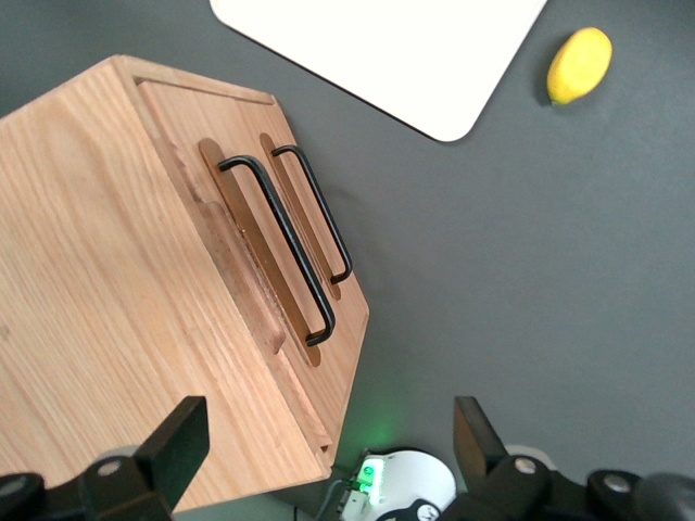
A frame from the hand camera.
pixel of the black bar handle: (289, 231)
